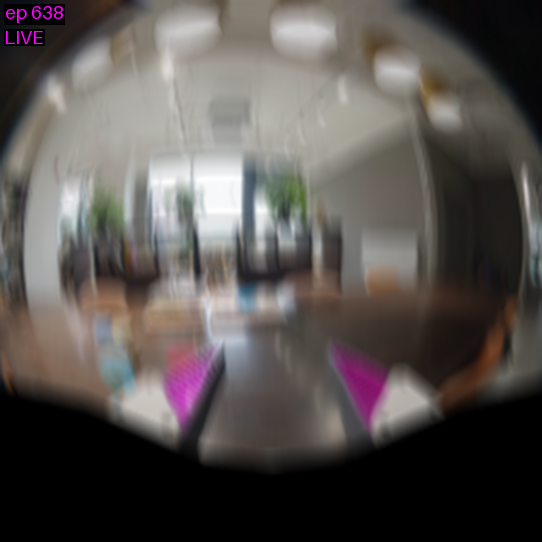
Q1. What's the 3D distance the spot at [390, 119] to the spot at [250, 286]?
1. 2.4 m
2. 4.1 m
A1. 2

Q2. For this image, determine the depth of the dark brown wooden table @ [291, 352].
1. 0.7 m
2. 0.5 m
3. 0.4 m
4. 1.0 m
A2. 2

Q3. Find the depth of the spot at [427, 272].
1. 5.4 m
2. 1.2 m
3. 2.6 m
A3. 3

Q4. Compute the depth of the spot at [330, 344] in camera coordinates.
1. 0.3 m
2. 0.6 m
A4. 2

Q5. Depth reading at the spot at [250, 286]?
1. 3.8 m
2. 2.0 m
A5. 2

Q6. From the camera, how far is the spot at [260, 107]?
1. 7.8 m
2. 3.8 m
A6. 2

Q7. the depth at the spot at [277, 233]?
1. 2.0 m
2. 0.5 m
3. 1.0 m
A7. 1

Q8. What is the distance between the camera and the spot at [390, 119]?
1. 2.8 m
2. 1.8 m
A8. 1

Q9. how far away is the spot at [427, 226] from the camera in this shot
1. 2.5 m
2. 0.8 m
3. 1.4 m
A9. 1

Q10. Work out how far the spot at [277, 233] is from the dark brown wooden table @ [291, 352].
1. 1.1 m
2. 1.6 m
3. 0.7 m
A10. 2

